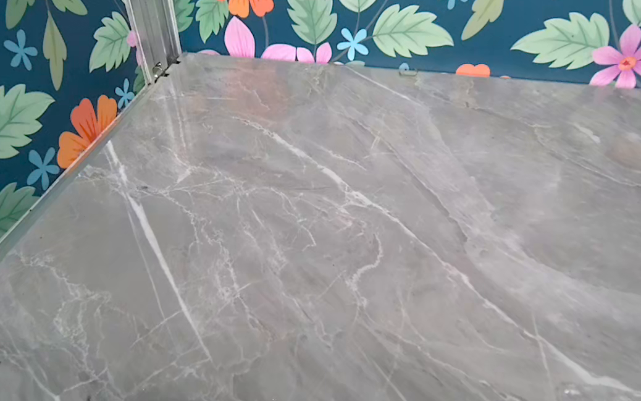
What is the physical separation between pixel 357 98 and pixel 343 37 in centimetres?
9.2

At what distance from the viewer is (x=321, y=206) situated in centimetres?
28.4

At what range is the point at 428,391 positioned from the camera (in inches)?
7.65

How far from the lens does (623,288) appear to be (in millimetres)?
235

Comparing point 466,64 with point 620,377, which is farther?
point 466,64

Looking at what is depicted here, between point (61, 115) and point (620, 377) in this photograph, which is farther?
point (61, 115)

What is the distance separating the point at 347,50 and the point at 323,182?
0.205m

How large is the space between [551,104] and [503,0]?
101 millimetres

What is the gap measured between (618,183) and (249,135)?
27.3 centimetres

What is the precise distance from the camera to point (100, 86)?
1.315 ft

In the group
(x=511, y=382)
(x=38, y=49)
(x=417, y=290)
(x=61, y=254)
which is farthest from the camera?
(x=38, y=49)

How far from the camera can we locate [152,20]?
458 millimetres

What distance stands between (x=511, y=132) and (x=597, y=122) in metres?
0.075

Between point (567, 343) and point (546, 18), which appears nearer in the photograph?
point (567, 343)

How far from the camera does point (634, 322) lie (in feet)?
0.722

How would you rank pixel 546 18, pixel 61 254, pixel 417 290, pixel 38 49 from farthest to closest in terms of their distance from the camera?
pixel 546 18 > pixel 38 49 > pixel 61 254 > pixel 417 290

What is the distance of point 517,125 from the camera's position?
352 mm

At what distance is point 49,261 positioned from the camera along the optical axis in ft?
0.843

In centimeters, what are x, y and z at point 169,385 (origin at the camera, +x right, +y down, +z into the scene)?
(-7.3, 8.3, 19.5)

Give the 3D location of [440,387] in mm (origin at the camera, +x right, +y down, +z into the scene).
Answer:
(54, 80, 195)

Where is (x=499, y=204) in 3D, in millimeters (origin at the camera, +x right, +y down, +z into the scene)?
(118, 2, 284)

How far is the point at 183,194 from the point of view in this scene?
29.9 cm

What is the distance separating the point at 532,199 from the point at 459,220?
0.055 m
